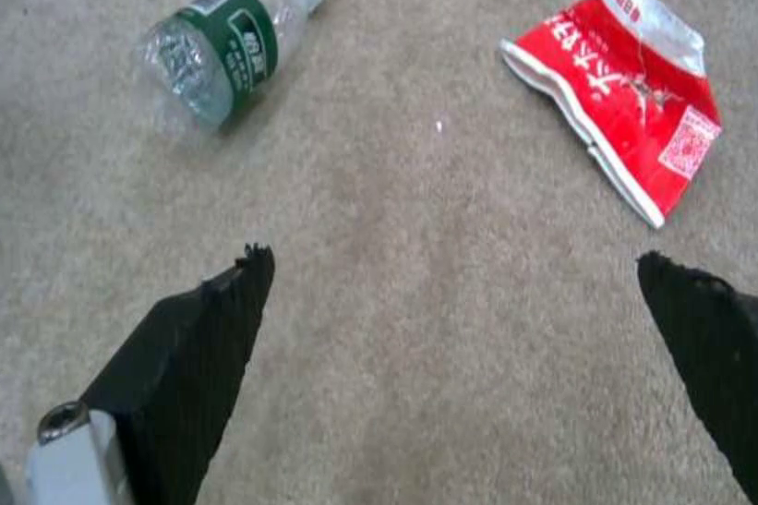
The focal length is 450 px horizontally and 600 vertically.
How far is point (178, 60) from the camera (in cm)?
28.1
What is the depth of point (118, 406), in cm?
6.9
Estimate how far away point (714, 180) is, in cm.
32.7
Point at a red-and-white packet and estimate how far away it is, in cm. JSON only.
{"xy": [625, 94], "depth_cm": 34.5}
